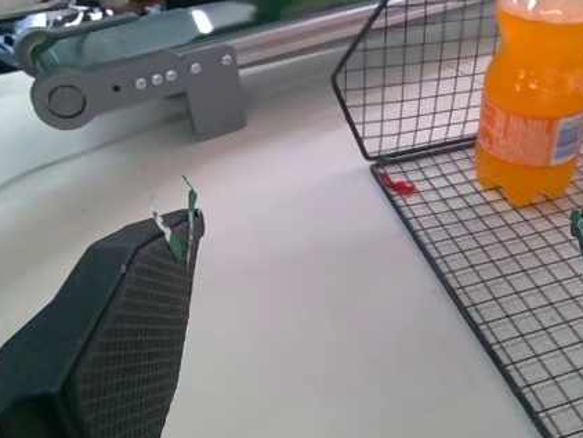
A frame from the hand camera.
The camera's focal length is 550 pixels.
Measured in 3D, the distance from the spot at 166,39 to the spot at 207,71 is 37mm.
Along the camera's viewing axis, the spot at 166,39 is 396mm out.
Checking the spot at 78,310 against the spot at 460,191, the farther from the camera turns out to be the spot at 460,191.
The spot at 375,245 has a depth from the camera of 308mm.
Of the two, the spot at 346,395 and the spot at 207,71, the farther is the spot at 207,71.
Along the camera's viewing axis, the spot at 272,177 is 375mm out.
